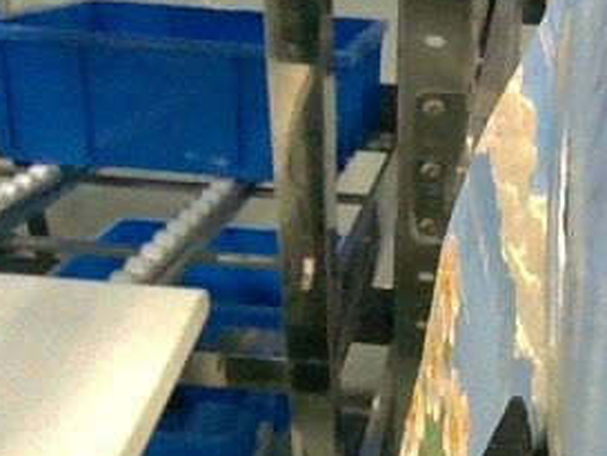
Question: camera to the spot at pixel 81,341 distance pls
Answer: about 66.9 centimeters

Question: distance from camera to the spot at pixel 141,299?
Answer: about 71.4 centimeters

Question: Tell me how far it is between the spot at pixel 81,341 and the spot at pixel 292,368.
Answer: about 16.3 centimeters

Question: When you look at this photo, can you tell me which of the two, the spot at pixel 479,183 or the spot at pixel 292,368, is positioned farther away from the camera that took it?
Answer: the spot at pixel 292,368

